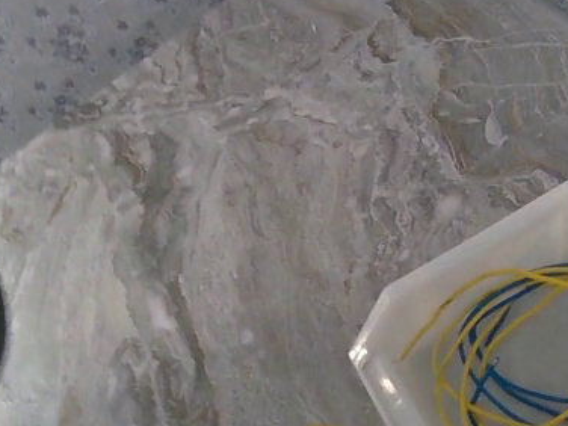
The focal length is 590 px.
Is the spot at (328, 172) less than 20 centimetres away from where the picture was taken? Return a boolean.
false

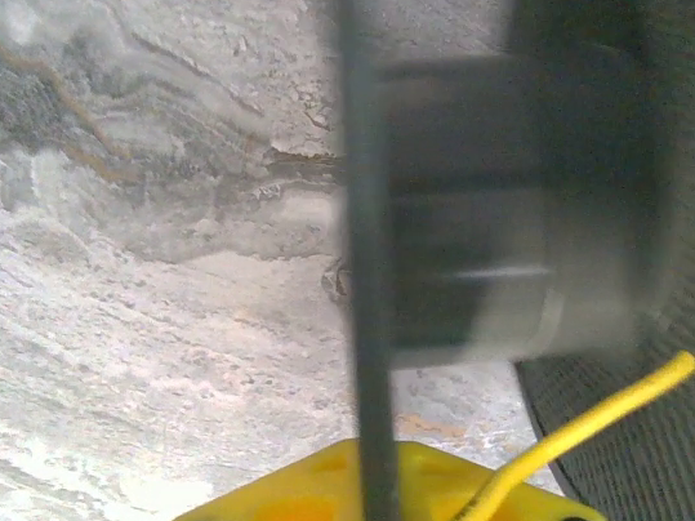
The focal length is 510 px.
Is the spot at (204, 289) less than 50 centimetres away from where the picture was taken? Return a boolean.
true

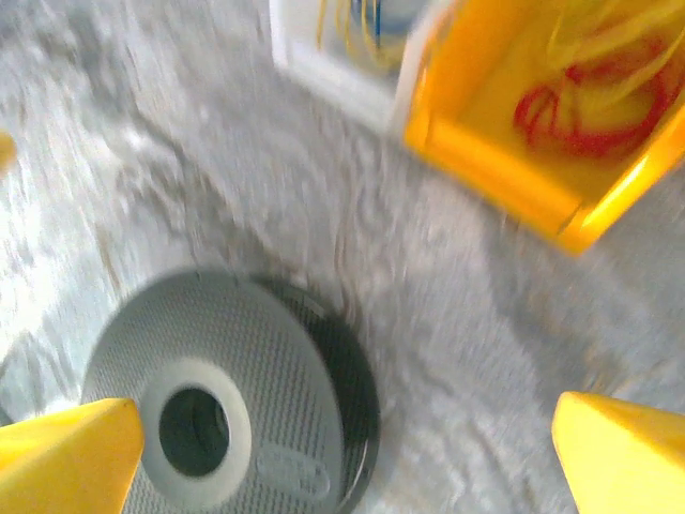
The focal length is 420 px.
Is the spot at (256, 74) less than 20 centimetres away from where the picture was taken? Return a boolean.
false

